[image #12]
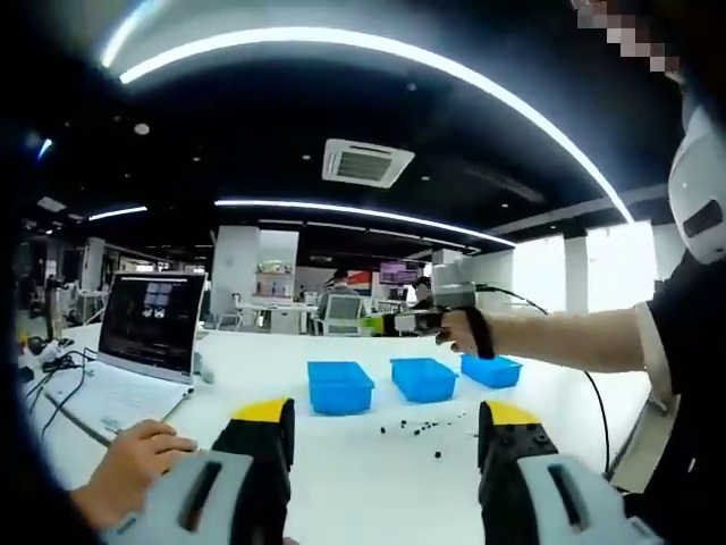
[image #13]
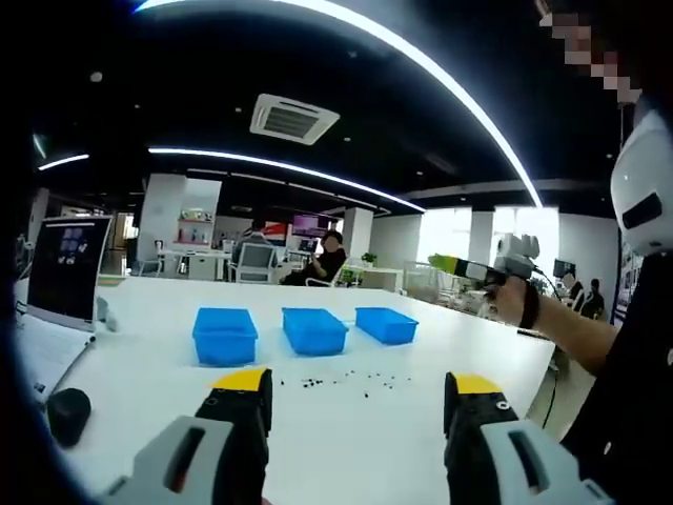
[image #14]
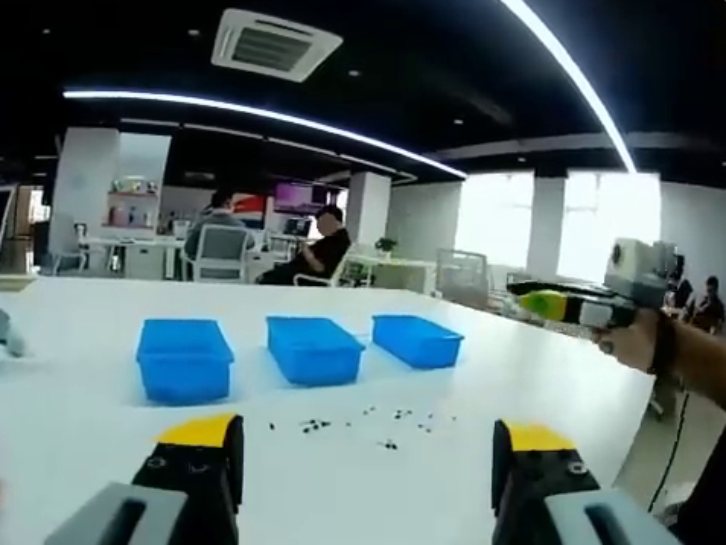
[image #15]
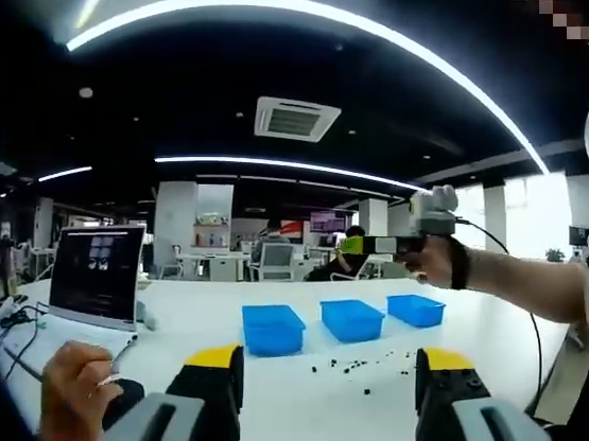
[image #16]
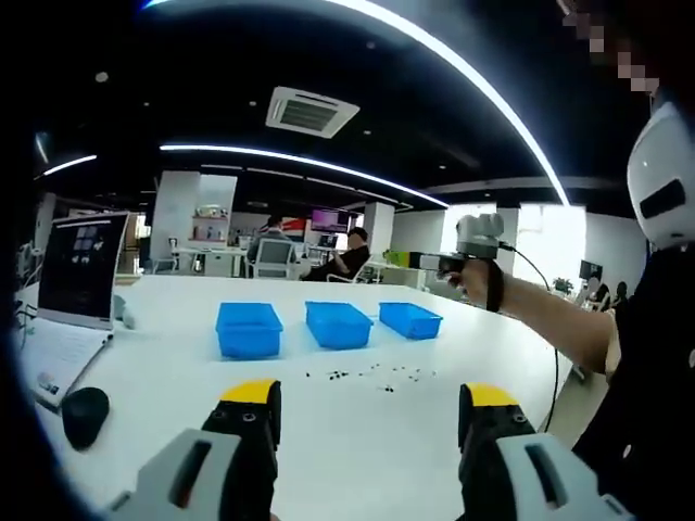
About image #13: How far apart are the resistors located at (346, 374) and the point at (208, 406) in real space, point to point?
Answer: Around 33 centimetres.
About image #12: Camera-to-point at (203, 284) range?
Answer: Around 42 centimetres.
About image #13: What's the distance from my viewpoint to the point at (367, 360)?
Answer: Around 43 centimetres.
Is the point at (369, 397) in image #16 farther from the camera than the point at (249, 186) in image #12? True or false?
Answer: False.
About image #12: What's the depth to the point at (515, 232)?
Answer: Around 408 centimetres.
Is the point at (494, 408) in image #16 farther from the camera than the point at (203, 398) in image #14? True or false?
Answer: False.
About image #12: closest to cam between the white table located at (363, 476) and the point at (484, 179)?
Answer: The white table located at (363, 476).
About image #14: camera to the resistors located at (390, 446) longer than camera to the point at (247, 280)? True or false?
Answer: False.
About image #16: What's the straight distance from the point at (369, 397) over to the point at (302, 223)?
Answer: Around 510 centimetres.
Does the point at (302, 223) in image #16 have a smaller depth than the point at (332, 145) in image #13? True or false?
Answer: False.
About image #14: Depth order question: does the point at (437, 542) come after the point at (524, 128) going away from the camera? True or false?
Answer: False.
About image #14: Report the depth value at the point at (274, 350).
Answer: Around 49 centimetres.
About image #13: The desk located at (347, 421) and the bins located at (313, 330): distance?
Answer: Around 21 centimetres.
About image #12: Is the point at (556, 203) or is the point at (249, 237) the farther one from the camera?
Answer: The point at (249, 237).
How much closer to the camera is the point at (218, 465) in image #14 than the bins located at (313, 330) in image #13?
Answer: 35 centimetres.
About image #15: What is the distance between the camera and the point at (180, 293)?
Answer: Around 80 centimetres.
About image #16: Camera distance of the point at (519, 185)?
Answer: Around 296 centimetres.
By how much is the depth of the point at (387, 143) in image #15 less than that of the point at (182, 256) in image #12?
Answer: 55 centimetres.
